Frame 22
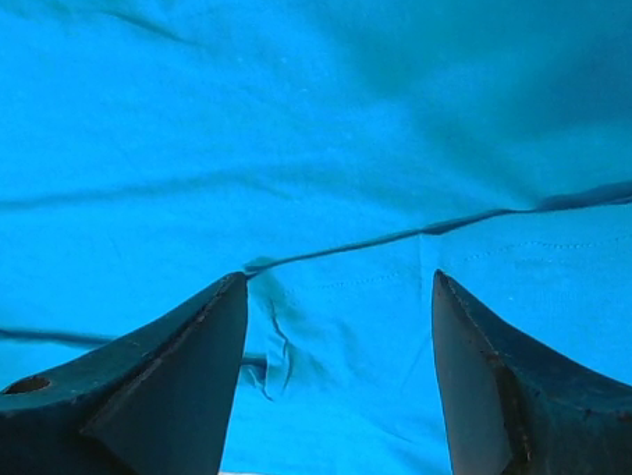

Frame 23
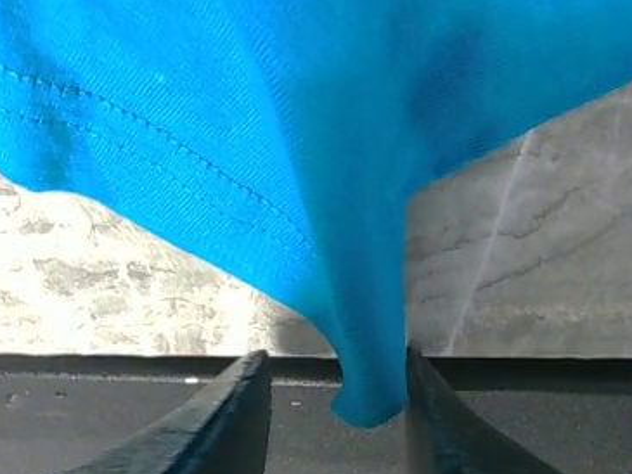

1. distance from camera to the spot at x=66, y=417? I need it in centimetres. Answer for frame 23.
20.2
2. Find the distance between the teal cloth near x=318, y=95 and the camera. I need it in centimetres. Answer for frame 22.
18.5
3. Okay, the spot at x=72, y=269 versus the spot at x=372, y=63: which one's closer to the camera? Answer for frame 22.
spot at x=372, y=63
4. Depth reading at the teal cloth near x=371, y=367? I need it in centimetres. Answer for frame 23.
12.9
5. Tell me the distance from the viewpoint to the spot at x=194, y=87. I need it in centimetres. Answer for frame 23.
10.9
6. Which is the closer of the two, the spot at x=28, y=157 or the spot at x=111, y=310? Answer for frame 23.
spot at x=28, y=157
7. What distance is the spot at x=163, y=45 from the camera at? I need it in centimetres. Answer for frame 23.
10.5
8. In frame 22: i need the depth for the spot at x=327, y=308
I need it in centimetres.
24.4
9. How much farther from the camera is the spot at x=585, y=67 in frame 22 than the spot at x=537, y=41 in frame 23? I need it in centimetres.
6.2
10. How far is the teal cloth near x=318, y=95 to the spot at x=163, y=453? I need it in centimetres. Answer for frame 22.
12.8
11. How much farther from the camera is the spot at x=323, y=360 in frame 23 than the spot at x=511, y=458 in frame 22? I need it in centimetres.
8.2
